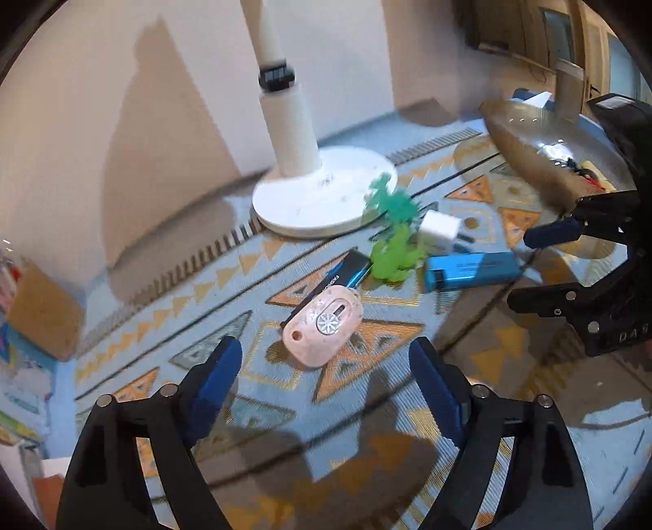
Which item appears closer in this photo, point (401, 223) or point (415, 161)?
point (401, 223)

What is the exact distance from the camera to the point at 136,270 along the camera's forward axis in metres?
0.253

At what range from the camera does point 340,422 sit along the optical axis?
127 millimetres

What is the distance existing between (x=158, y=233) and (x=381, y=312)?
0.293 metres

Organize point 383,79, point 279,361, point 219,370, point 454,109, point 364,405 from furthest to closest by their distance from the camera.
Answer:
1. point 454,109
2. point 383,79
3. point 279,361
4. point 364,405
5. point 219,370

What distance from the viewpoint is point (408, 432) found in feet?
0.376

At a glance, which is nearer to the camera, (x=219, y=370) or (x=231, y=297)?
(x=219, y=370)

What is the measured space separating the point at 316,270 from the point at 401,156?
0.669 feet

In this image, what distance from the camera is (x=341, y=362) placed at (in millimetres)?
151

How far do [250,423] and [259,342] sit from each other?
5.9 centimetres

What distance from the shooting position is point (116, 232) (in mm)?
248

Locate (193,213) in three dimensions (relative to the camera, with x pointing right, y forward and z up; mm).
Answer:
(-168, 289, 77)

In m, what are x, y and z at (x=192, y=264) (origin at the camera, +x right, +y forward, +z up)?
(-0.137, 0.237, 0.008)

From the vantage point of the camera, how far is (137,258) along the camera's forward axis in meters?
0.265

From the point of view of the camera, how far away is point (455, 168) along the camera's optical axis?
0.848 ft

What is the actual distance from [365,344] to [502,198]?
219 mm

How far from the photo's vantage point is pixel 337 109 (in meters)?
0.301
